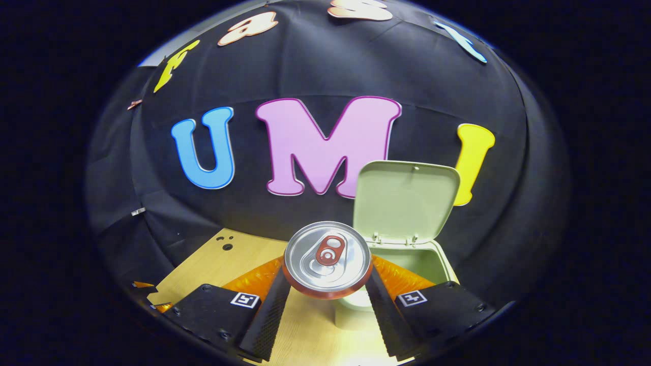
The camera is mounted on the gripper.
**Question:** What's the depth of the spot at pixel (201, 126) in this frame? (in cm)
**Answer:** Roughly 36.8 cm

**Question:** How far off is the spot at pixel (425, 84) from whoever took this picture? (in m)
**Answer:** Roughly 0.253 m

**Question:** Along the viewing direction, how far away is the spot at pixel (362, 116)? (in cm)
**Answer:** Roughly 32.5 cm

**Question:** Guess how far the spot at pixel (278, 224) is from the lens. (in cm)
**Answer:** Roughly 58.3 cm

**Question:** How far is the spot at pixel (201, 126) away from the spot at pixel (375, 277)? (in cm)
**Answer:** Roughly 58.2 cm

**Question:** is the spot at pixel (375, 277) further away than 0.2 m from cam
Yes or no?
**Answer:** No

